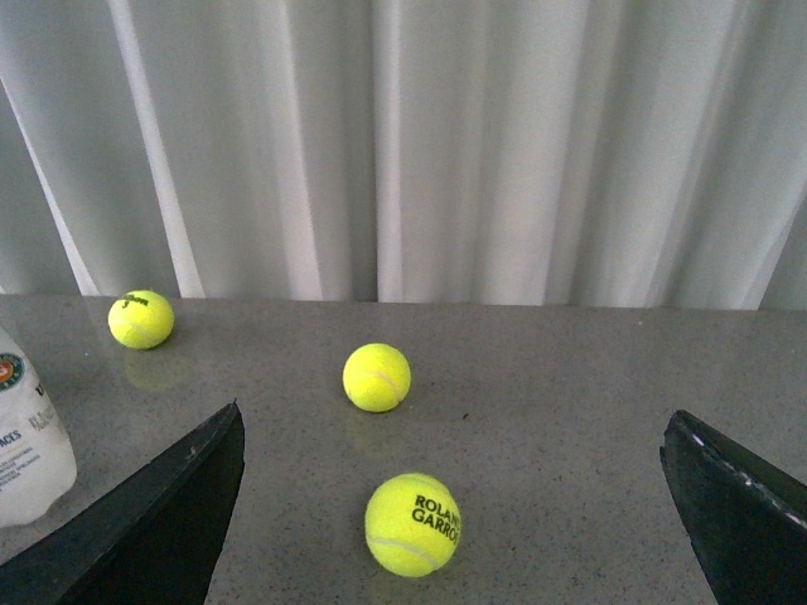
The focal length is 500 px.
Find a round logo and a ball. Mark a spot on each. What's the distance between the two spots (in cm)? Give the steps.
Round logo: pixel (13, 368), depth ≈ 32.2 cm
Ball: pixel (412, 523), depth ≈ 33.1 cm
Gap across the image ≈ 27.9 cm
Depth gap = 33.1 - 32.2 = 0.9 cm
Total distance = √(gap across the image² + depth gap²) = √(27.9² + 0.9²) = 27.9 cm
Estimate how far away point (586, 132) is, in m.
0.613
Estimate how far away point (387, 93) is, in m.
0.559
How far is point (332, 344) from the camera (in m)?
0.616
